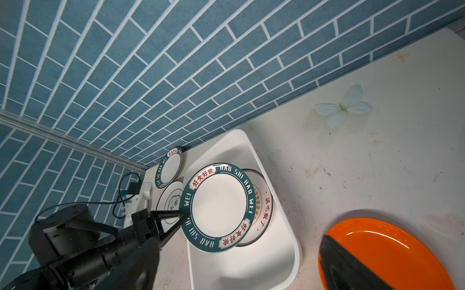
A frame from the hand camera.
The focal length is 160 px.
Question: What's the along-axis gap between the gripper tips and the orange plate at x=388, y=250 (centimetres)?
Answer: Approximately 9.5 cm.

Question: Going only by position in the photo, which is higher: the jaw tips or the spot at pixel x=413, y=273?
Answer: In the photo, the jaw tips appear higher than the spot at pixel x=413, y=273.

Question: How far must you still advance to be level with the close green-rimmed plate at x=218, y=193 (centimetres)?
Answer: I'd say 24.0 cm.

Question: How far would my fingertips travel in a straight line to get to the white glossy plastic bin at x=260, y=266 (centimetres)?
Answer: My estimate: 31.7 cm.

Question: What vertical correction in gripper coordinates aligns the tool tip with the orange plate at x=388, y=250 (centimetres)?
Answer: In the gripper's own frame, the vertical correction needed to align with the orange plate at x=388, y=250 is 15.0 cm down.

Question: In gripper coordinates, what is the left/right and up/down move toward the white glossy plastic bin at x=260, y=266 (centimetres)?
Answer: It's 5.4 cm right and 27.5 cm down in the gripper's frame.

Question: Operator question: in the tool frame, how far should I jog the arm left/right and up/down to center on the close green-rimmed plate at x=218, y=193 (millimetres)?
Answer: The alignment correction needed for the close green-rimmed plate at x=218, y=193 in the end effector's frame is 38 mm left and 168 mm down.

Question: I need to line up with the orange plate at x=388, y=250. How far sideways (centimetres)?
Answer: Roughly 23.4 cm right.

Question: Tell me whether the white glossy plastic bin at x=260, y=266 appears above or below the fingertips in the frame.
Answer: In the frame, the white glossy plastic bin at x=260, y=266 is below the fingertips.

